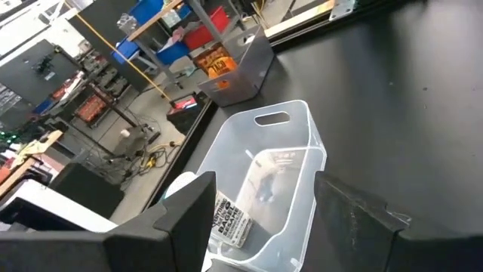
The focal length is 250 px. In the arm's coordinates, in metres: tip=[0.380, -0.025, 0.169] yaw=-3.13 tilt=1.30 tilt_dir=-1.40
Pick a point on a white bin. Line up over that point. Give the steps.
White bin: at (266, 157)
Spot straight below the gripper: below the picture
Error right in the picture: about -0.072 m
Error up in the picture: about 0.214 m
Picture right, in the arm's axes = (cos(yaw), sin(yaw)) = (cos(-3.13), sin(-3.13)) = (-1.000, -0.012)
Picture up, in the arm's axes = (-sin(yaw), cos(yaw)) = (0.012, -1.000)
Move = error right * picture right + error up * picture up = -0.072 * (-1.000, -0.012) + 0.214 * (0.012, -1.000) = (0.075, -0.213) m
Target = tip + move = (0.380, -0.025) + (0.075, -0.213) = (0.455, -0.238) m
Distance to move = sqrt(0.075^2 + (-0.213)^2) = 0.226 m
Lined up before moving (within 0.02 m)? 0.226 >= 0.02, so no
